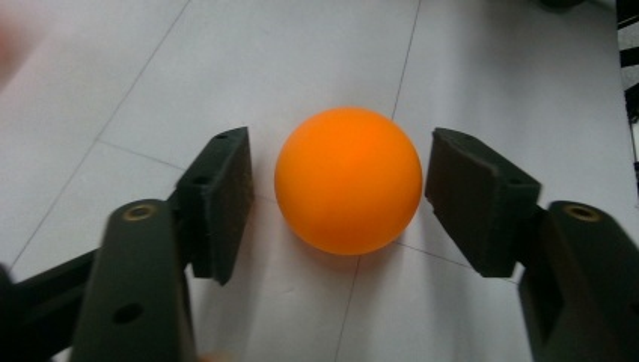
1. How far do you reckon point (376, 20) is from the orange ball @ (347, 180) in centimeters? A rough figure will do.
10
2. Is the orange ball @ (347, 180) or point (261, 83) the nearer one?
orange ball @ (347, 180)
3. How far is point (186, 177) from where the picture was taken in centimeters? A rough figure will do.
7
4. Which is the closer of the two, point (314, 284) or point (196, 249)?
point (196, 249)
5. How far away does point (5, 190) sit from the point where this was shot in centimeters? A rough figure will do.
9
